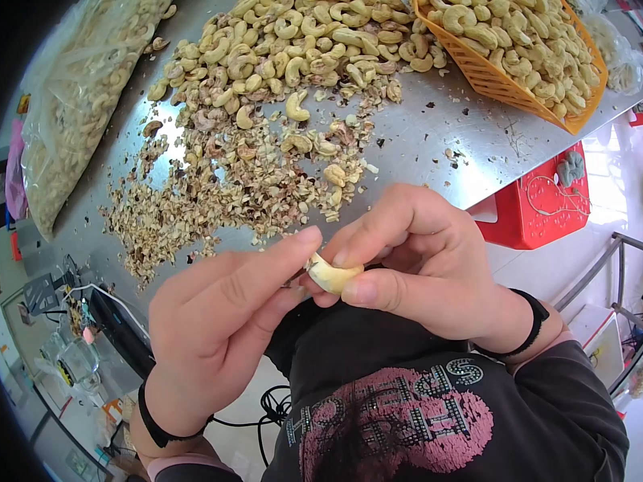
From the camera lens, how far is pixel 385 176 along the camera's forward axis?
0.195 metres

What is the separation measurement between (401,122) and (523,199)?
38.4 centimetres

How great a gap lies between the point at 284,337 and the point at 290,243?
0.346m

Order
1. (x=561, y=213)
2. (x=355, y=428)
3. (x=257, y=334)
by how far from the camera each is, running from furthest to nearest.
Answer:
(x=561, y=213), (x=355, y=428), (x=257, y=334)

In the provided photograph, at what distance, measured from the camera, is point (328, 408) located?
0.617ft

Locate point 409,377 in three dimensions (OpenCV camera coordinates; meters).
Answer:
(0.078, 0.126, 0.192)

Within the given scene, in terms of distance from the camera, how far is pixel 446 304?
0.328ft

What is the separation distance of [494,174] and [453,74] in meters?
0.102

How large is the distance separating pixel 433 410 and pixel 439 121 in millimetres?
243

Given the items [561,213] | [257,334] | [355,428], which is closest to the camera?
[257,334]

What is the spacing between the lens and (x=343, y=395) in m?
0.199

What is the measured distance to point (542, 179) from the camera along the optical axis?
0.348 metres

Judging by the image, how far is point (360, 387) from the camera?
0.202 metres

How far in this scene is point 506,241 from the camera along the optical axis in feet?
1.446

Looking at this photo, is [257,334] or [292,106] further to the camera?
[292,106]

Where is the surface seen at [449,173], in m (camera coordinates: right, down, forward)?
(0.108, -0.060, 0.187)

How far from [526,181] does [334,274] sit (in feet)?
1.620

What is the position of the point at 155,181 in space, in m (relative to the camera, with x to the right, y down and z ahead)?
(-0.182, -0.066, 0.219)

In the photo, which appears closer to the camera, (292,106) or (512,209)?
(292,106)

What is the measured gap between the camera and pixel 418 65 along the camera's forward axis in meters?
0.157

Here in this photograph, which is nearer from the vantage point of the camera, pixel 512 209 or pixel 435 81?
pixel 435 81

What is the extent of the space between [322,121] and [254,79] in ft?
0.229

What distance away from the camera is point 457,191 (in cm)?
18.9
